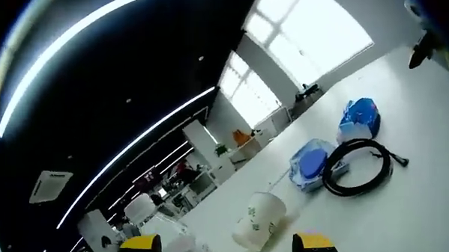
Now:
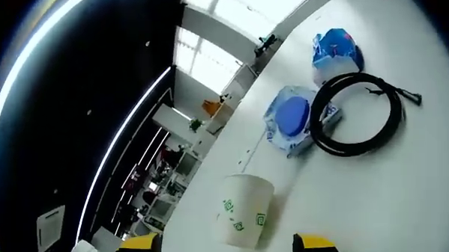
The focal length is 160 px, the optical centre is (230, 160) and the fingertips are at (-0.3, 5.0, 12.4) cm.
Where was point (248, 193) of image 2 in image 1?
[269, 206]
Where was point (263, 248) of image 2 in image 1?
out of view
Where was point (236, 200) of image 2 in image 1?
[259, 209]
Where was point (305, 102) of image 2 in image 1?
[325, 154]
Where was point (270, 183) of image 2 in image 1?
[284, 206]
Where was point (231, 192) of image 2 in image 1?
[256, 203]
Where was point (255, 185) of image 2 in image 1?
[274, 203]
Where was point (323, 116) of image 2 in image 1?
[334, 167]
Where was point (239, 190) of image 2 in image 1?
[263, 203]
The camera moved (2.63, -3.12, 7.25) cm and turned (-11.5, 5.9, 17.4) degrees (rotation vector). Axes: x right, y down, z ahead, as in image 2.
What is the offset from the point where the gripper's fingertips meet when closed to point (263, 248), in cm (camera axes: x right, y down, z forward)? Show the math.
In image 1: out of view, so can't triangulate
Depth ≈ 17.7 cm
Right of the camera ≈ 4.1 cm
Down from the camera ≈ 11.2 cm
Offset = (right, down, depth) − fingertips = (4.1, 11.2, 17.7) − (-0.3, 5.0, 12.4) = (4.4, 6.2, 5.3) cm
Would closing now pinch that exact spot? no
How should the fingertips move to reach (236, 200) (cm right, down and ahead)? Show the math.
In image 1: (259, 209)
Lens distortion: small
Without the rotation = (259, 209) rotated by (11.5, -5.9, -17.4) degrees = (250, 168)
Parallax in y = 168 − 200 = -32 px
Pixels from centre = 168 − 160 = 8 px
Depth = (focal length × move down − pixels from centre × move ahead) / parallax = (160 × (-3.12) − 8 × 7.25) / (-32) = (-499.2 − 58) / (-32) = -557.2 / (-32) = 17.4 cm
Right of the camera ≈ 0.6 cm
Down from the camera ≈ 4.5 cm
Offset = (right, down, depth) − fingertips = (0.6, 4.5, 17.4) − (-0.3, 5.0, 12.4) = (0.9, -0.5, 5.0) cm
Would closing now pinch that exact spot? no
